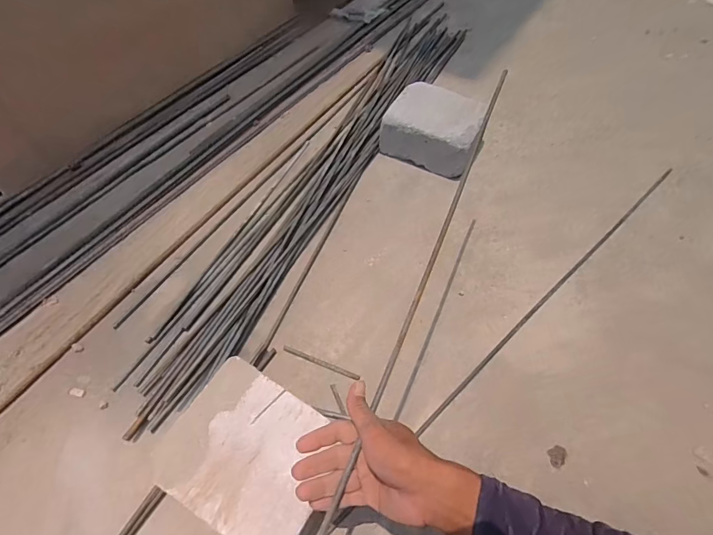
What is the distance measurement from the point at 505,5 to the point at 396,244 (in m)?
1.272

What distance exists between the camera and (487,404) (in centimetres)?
61.6

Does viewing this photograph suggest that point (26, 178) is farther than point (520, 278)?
Yes

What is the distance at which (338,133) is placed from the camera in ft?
3.221

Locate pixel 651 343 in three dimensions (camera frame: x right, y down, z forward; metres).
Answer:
(0.513, 0.132, 0.707)

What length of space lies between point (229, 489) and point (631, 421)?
0.589 meters

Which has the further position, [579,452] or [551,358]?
[551,358]

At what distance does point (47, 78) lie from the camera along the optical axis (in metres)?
0.889

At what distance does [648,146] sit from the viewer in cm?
94.6

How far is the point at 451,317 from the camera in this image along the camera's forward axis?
710mm

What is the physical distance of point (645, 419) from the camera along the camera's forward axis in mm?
623

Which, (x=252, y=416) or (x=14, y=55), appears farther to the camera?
(x=14, y=55)

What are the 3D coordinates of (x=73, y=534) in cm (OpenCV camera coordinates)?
(-36.2, 34.1, 52.1)

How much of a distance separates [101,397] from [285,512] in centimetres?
35.9

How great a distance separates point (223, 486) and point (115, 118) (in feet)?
3.033

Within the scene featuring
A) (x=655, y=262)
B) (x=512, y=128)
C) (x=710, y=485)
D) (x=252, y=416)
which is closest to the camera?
(x=252, y=416)

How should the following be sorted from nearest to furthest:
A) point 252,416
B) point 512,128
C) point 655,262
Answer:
point 252,416
point 655,262
point 512,128

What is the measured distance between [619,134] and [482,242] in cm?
48.9

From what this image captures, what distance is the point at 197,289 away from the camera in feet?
2.397

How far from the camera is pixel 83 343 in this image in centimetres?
66.9

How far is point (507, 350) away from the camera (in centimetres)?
66.0

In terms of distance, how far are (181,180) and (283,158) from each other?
0.229 meters

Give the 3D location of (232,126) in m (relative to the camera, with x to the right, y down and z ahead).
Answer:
(-0.308, -0.351, 1.014)
